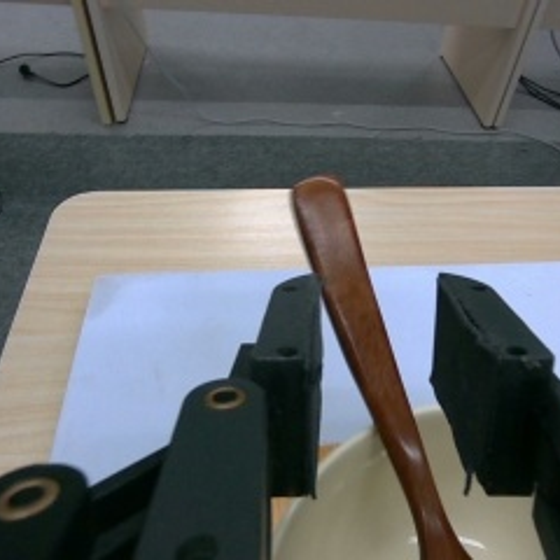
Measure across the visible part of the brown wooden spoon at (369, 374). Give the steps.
Physical size ≈ 1.2 cm
Opposite edges: (355, 379), (395, 365)
Apparent size = √((395 − 355)² + (379 − 365)²) = 42 px
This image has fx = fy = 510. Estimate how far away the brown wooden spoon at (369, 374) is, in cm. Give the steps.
Distance = focal length × physical size / apparent size = 510 × 1.2 / 42 = 14.6 cm
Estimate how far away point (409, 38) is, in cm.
216.9
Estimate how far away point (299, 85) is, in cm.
179.8
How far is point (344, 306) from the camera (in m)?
0.14
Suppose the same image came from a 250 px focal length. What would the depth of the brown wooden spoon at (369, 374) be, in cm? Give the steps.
Distance = focal length × physical size / apparent size = 250 × 1.2 / 42 = 7.1 cm
